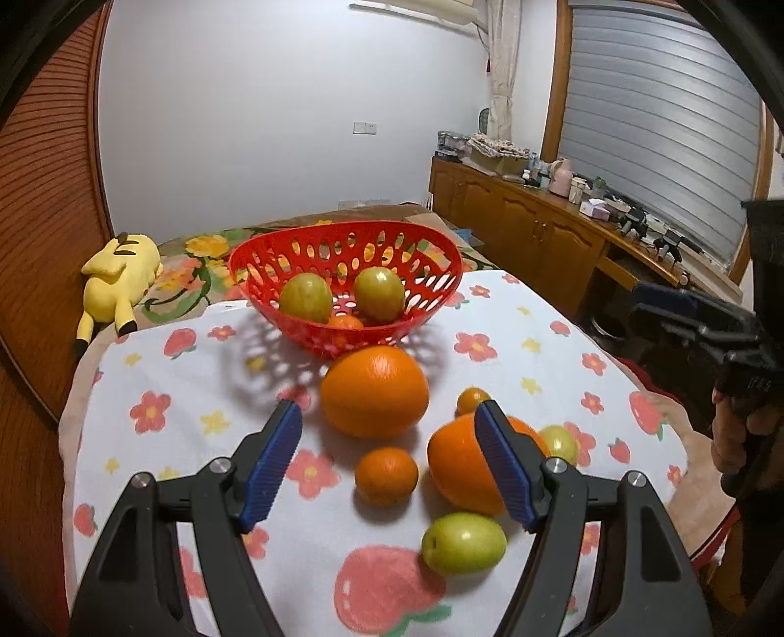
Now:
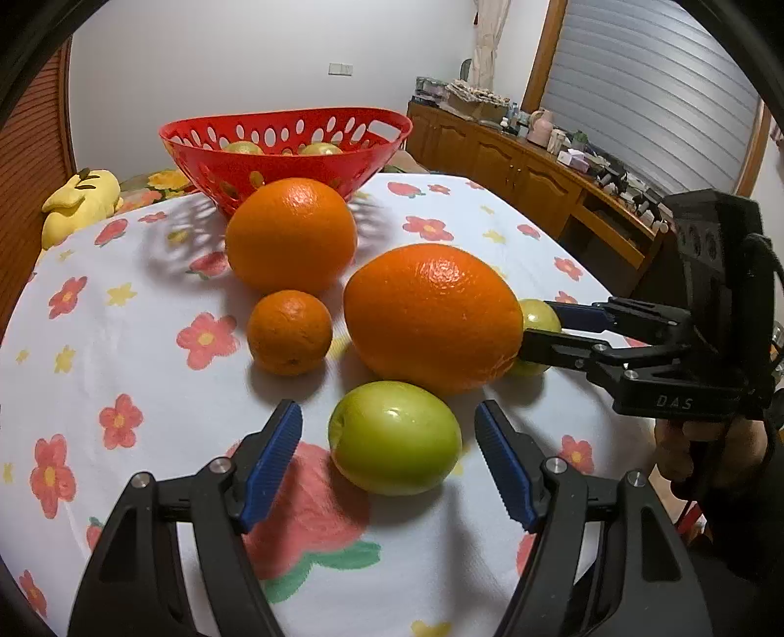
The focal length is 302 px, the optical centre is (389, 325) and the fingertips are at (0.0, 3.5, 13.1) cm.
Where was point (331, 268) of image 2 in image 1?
[410, 421]
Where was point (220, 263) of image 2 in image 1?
[305, 397]
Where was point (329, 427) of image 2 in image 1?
[424, 544]
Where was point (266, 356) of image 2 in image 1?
[374, 499]
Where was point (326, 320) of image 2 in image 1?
[415, 470]
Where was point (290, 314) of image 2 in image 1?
[392, 472]
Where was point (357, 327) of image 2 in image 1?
[437, 472]
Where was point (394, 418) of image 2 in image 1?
[467, 540]
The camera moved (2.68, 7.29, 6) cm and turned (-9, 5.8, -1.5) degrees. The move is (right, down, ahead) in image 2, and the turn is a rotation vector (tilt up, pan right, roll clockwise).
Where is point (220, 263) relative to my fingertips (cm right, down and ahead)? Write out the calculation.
Match in image 1: (305, 397)
Lens distortion: too large to triangulate
Depth ≈ 21.1 cm
Right of the camera ≈ -13.6 cm
Down from the camera ≈ -5.0 cm
From the fingertips = (right, down, depth) - fingertips = (-13.6, -5.0, 21.1) - (0.0, 3.5, 13.1) = (-13.6, -8.5, 8.0) cm
Is that point where the fingertips would close? no
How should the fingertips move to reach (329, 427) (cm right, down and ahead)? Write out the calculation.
Match in image 1: (424, 544)
Lens distortion: too large to triangulate
Depth ≈ 12.0 cm
Right of the camera ≈ -2.5 cm
Down from the camera ≈ 4.3 cm
From the fingertips = (right, down, depth) - fingertips = (-2.5, 4.3, 12.0) - (0.0, 3.5, 13.1) = (-2.5, 0.8, -1.1) cm
Is that point where the fingertips would close? maybe
